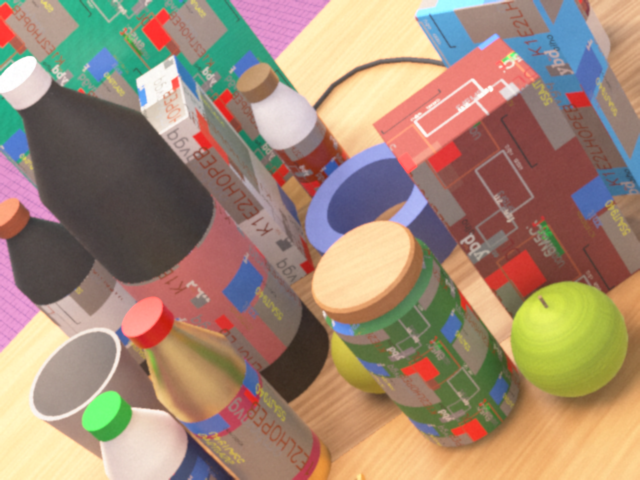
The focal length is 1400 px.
What's the distance to the box @ column 510, row 178 from the camera position (mm)? Format: JSON
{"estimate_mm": 848}
Work out how far the bottle @ column 291, row 128 is from the camera's viewpoint. (Unit: mm) Format: JSON
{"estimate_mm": 1068}
Quick one: depth of the jar @ column 416, row 333 (mm)? Format: JSON
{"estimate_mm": 827}
Would you say the point at column 290, row 125 lies more than 500mm from where the camera is? Format: JSON
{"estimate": true}
Measure the straight-line distance from the box @ column 510, row 178 to the point at column 280, row 102. (Unit: mm) Format: JSON
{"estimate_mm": 268}
What's the distance to the point at column 31, row 141 from the camera position (mm)? Format: JSON
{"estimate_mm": 884}
I'm trying to figure out if the point at column 318, row 321 or the point at column 403, row 402 is closer to the camera. Which? Format: JSON
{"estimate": "point at column 403, row 402"}
